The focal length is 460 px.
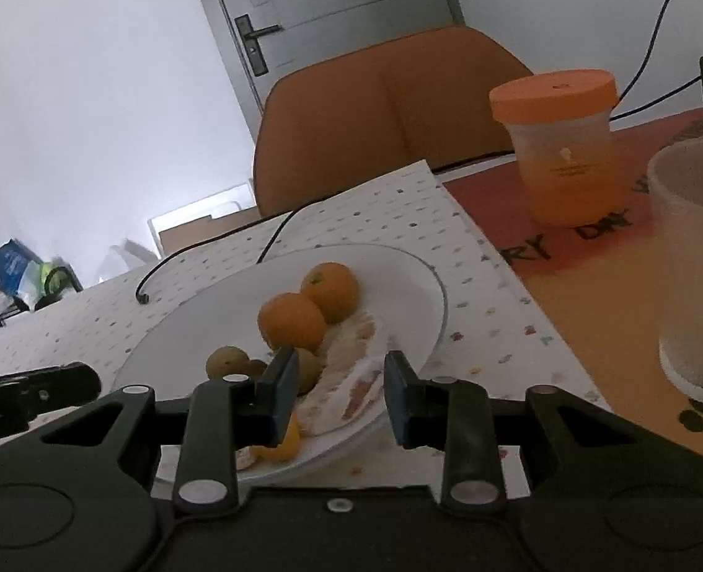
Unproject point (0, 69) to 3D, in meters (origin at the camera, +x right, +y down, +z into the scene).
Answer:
(-1.462, -0.865, 1.344)

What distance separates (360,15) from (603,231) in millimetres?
1452

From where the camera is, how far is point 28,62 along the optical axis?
1359 mm

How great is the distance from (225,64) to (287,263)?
141.8 cm

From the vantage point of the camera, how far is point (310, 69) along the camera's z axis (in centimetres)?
68.2

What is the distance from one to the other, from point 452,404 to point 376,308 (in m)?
0.193

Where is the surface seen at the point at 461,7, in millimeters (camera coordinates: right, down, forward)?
(404, -991, 1413)

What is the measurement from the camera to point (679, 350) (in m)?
0.163

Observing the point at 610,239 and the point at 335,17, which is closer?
the point at 610,239

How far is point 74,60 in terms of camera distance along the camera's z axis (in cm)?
139.2

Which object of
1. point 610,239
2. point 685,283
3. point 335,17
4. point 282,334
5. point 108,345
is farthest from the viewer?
point 335,17

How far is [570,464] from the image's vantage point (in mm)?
62

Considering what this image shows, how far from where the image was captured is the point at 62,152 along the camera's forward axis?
5.080ft

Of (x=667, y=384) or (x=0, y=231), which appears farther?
(x=0, y=231)

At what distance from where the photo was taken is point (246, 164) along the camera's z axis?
166.1cm

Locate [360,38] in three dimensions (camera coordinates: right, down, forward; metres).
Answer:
(0.035, -0.866, 1.464)

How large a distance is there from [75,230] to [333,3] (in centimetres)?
138.1

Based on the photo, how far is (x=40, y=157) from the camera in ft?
5.066

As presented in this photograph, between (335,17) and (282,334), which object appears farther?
(335,17)

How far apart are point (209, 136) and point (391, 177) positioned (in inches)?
50.96

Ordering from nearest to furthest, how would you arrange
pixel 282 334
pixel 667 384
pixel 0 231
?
pixel 667 384
pixel 282 334
pixel 0 231

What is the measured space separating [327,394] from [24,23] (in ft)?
6.549

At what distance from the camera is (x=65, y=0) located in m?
1.273
